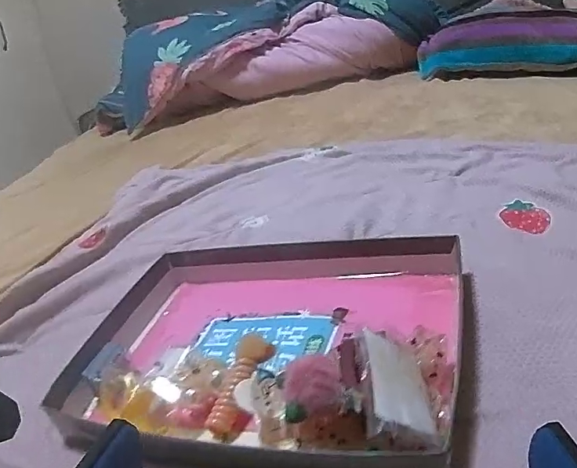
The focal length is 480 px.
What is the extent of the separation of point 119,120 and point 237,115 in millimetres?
580

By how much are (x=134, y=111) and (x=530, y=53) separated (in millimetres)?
1158

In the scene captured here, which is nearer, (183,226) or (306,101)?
(183,226)

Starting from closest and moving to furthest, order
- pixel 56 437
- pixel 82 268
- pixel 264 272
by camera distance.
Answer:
1. pixel 56 437
2. pixel 264 272
3. pixel 82 268

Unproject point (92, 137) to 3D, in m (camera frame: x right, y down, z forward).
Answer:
(-0.755, -0.385, 1.725)

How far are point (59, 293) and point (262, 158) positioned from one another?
391 mm

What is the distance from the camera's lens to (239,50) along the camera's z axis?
131.1 centimetres

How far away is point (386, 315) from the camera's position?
38.4 centimetres

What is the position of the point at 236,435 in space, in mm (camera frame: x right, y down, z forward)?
(-37, 135, 305)

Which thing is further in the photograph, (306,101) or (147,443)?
(306,101)

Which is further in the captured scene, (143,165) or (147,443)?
(143,165)

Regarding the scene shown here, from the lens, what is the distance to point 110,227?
664mm

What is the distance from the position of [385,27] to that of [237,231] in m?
0.956

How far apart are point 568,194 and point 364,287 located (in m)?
0.274

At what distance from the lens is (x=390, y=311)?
0.387 m

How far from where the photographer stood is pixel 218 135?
3.741 feet

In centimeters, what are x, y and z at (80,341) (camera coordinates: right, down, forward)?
(-21.8, 10.5, 45.8)

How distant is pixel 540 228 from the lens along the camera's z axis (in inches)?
17.14

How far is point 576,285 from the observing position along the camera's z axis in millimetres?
347

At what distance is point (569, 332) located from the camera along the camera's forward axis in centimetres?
30.5

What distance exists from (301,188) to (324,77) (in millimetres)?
799

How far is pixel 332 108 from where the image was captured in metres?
1.088

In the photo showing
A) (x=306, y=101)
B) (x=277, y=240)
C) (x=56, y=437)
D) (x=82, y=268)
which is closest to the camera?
(x=56, y=437)
